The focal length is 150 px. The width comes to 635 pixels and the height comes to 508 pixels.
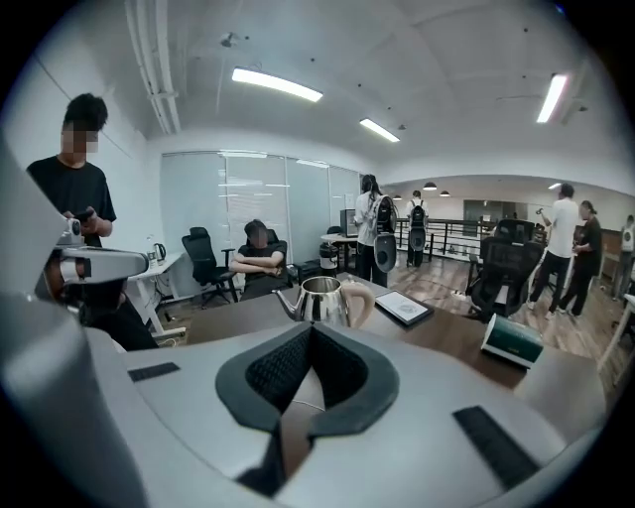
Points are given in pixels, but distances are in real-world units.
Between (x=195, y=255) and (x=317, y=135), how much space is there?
3477mm

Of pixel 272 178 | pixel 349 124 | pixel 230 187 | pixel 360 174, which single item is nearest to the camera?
pixel 230 187

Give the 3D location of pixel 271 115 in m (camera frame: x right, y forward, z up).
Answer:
(-0.896, 2.341, 2.726)

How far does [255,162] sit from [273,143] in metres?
0.567

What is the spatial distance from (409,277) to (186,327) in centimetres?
355.3

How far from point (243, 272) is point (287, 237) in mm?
1864

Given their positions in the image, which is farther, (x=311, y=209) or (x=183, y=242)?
(x=311, y=209)

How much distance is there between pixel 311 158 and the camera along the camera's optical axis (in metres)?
3.029

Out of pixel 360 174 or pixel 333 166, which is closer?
pixel 333 166

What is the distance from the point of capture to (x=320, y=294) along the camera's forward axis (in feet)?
1.050

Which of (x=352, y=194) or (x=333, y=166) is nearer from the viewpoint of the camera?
(x=333, y=166)

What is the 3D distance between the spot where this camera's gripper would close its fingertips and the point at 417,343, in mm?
418

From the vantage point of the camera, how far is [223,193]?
2.206 m

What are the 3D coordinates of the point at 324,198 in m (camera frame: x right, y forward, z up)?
(0.209, 3.388, 1.217)

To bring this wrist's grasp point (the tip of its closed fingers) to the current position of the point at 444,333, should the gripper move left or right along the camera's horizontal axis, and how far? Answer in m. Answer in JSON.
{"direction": "right", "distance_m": 0.398}

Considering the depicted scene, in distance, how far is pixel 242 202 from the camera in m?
2.411

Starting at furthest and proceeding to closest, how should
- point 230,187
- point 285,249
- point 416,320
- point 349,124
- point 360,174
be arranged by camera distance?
point 360,174 > point 349,124 > point 230,187 > point 285,249 > point 416,320

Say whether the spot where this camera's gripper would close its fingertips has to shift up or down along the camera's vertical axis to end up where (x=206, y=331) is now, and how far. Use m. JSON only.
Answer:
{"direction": "down", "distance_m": 0.219}

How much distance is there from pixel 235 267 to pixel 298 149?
285.5 centimetres

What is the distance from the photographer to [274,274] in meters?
1.231

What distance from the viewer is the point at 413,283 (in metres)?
2.292

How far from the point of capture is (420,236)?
2644 mm

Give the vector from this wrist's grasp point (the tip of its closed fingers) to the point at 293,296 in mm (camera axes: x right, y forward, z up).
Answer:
(-97, 556, -153)

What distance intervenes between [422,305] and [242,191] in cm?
283.1

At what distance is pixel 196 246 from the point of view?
6.071ft

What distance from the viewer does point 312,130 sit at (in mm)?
2902

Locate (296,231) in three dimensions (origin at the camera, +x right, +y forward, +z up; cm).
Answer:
(-41.3, 309.0, 40.4)
